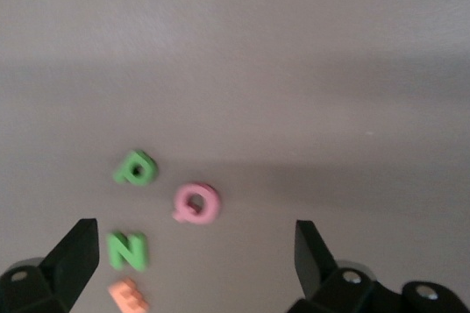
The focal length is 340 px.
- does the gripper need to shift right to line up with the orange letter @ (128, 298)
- no
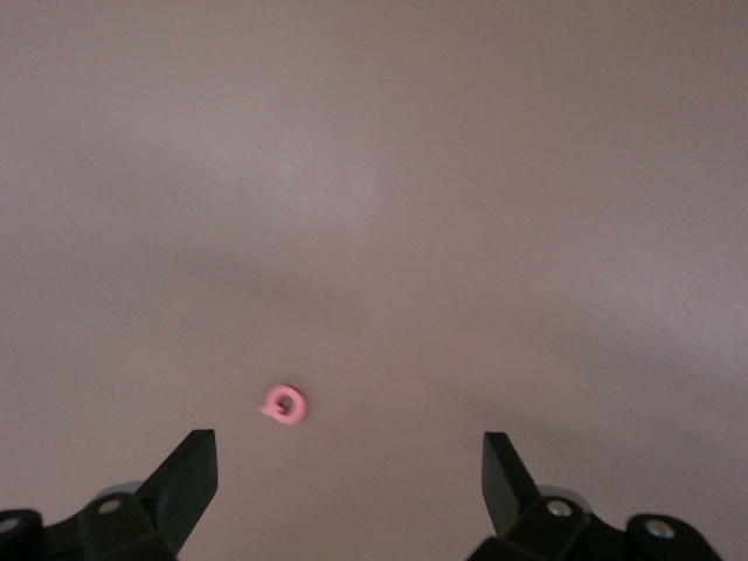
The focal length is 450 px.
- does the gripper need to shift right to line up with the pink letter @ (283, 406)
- no
